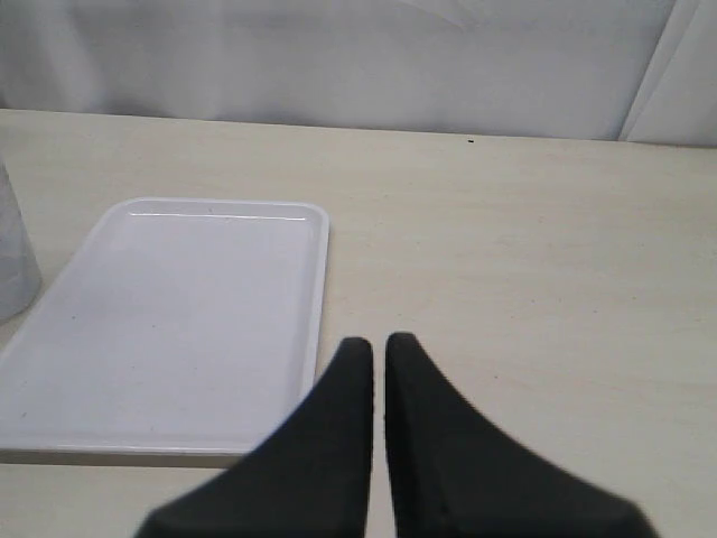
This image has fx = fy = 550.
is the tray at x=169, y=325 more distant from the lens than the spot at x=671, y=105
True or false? False
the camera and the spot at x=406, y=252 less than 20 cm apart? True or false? False
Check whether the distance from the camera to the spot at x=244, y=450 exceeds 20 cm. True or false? True
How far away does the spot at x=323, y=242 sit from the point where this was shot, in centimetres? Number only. 47.9
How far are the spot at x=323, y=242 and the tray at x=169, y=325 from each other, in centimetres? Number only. 14.5
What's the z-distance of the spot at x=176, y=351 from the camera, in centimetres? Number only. 37.9
